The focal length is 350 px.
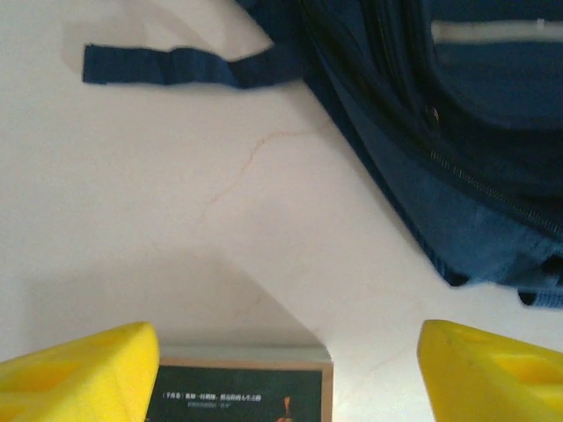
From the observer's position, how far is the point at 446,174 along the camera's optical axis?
0.168m

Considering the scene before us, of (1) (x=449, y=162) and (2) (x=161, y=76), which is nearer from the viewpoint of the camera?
(1) (x=449, y=162)

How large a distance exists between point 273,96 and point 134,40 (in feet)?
0.323

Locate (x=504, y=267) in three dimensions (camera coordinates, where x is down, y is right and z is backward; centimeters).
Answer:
(3.1, 11.7, -18.1)

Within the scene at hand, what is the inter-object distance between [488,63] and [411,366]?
0.188 meters

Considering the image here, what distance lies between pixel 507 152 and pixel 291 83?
134mm

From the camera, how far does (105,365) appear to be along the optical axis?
0.069 meters

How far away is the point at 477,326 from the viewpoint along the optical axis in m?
0.231

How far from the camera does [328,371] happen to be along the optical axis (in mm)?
207

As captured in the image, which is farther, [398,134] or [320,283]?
[320,283]

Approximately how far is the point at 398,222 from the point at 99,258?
197 millimetres

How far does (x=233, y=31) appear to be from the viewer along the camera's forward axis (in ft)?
0.748

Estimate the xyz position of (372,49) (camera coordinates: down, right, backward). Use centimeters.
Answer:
(-8.5, 4.8, -18.4)

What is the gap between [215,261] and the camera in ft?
0.737

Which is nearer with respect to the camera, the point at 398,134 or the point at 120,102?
the point at 398,134

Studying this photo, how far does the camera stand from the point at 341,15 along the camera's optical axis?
188mm

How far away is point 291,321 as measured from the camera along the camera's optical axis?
226mm

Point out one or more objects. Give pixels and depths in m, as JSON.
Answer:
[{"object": "flat navy strap", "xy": [167, 66], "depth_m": 0.221}]
